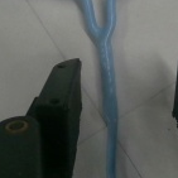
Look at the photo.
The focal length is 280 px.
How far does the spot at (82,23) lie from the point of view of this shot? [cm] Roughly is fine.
12 centimeters or so.
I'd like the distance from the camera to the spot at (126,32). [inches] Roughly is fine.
Estimated at 5 inches.
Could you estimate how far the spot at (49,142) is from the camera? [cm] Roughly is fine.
The camera is 7 centimeters from the spot at (49,142).
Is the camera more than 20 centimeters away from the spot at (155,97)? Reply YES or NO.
NO
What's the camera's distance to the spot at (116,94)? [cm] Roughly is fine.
Approximately 12 centimeters.
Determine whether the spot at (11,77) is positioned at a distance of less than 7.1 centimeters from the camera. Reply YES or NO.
NO
